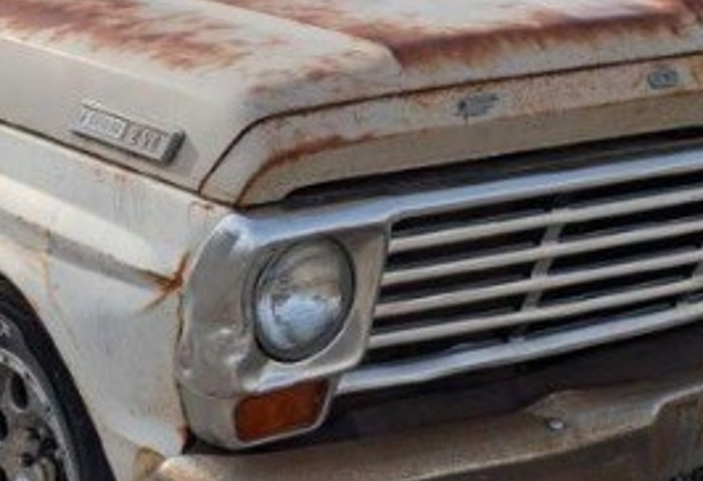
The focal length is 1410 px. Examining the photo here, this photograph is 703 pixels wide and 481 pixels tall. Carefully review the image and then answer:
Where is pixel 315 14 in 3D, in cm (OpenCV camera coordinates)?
(-7, -42, 262)

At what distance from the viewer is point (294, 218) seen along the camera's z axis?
2181 millimetres

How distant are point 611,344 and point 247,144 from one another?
0.95 metres

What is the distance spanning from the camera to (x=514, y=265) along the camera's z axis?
8.08 ft

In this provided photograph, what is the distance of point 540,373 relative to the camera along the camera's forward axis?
265 centimetres

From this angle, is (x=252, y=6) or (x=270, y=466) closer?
(x=270, y=466)

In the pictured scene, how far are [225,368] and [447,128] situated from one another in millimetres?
528

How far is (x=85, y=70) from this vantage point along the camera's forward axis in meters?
2.47

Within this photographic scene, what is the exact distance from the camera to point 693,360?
275 cm

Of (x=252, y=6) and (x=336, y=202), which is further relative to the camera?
(x=252, y=6)

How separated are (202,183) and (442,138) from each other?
40cm

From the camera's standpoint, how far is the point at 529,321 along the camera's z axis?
2.52m

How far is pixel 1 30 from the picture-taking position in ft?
8.90

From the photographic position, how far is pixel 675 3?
2.76 metres

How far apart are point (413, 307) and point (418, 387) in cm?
23

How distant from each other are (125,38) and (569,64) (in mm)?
790

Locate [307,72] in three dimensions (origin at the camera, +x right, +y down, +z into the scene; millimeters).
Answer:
(-70, -268, 2243)

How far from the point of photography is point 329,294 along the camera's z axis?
2.27 m

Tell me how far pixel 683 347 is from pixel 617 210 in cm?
42

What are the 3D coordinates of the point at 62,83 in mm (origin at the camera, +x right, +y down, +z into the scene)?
(-523, -284, 2507)

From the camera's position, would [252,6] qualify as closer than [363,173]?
No
